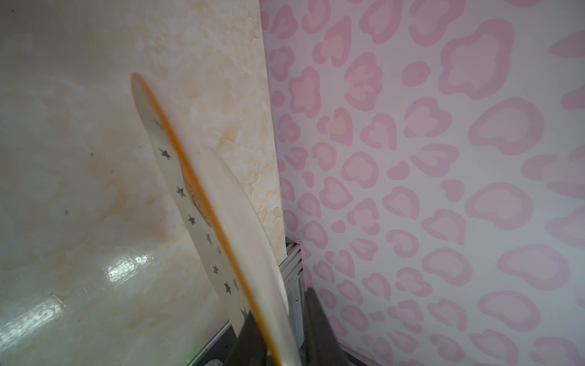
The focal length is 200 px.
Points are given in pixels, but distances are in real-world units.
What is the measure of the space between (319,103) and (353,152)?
0.381ft

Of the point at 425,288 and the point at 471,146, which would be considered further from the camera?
the point at 425,288

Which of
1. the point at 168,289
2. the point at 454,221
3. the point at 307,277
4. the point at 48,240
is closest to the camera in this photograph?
the point at 48,240

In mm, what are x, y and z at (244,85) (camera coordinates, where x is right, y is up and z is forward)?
(-70, 154, 345)

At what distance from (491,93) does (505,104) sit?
0.070 ft

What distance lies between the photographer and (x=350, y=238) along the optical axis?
469 millimetres

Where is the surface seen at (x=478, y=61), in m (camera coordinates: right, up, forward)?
(0.263, 0.154, 0.278)

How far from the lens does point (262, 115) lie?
0.389 metres

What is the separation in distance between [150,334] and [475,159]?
507 mm

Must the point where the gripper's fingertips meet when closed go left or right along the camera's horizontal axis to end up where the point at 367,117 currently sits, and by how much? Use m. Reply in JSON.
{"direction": "right", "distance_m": 0.150}

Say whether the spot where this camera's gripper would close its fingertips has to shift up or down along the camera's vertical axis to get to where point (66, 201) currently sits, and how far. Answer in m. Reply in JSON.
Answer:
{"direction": "up", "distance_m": 0.035}

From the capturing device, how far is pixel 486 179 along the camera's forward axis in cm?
30.8

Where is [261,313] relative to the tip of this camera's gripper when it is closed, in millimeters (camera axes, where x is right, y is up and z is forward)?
(-9, 6, -20)

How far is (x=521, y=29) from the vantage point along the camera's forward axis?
25.0 centimetres

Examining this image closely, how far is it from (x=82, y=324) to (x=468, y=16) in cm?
56.5

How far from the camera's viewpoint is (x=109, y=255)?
21.6 cm

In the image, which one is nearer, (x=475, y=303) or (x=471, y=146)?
(x=471, y=146)

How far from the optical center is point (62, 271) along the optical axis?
18.8 centimetres

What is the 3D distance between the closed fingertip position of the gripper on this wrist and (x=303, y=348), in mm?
577

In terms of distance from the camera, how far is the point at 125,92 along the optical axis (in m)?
0.213

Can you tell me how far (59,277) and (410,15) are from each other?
1.695 feet

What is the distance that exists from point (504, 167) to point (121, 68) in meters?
0.498

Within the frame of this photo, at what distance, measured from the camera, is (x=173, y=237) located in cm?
27.0

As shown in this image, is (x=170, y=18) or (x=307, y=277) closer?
(x=170, y=18)

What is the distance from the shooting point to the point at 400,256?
1.364ft

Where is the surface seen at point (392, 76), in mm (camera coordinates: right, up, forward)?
(176, 164, 337)

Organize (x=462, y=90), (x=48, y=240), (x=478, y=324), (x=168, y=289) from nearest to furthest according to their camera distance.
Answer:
(x=48, y=240)
(x=168, y=289)
(x=462, y=90)
(x=478, y=324)
